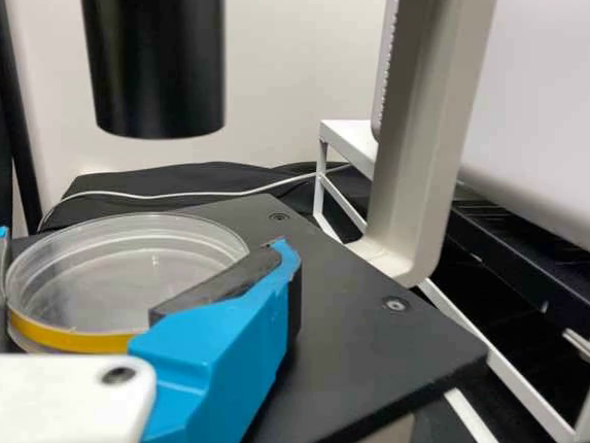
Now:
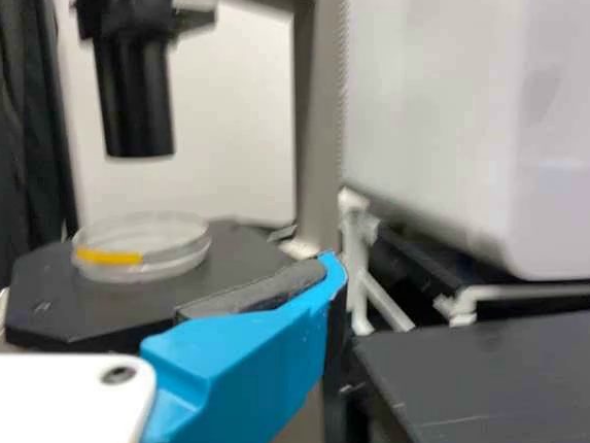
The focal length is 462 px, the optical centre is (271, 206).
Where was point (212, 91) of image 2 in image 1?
out of view
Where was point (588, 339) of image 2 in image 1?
out of view
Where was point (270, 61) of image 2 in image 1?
out of view
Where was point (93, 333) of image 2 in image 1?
out of view
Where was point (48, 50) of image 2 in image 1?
out of view
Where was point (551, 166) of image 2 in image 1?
out of view
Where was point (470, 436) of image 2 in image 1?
out of view
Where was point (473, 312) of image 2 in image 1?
out of view
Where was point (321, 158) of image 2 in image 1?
[442, 128]
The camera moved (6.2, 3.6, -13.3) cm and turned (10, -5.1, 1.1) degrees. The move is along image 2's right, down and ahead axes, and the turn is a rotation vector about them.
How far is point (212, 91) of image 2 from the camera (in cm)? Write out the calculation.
Same point in image 1: out of view, so can't triangulate
Depth ≈ 107.2 cm
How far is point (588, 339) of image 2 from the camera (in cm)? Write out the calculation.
Same point in image 1: out of view, so can't triangulate
Depth ≈ 25.2 cm
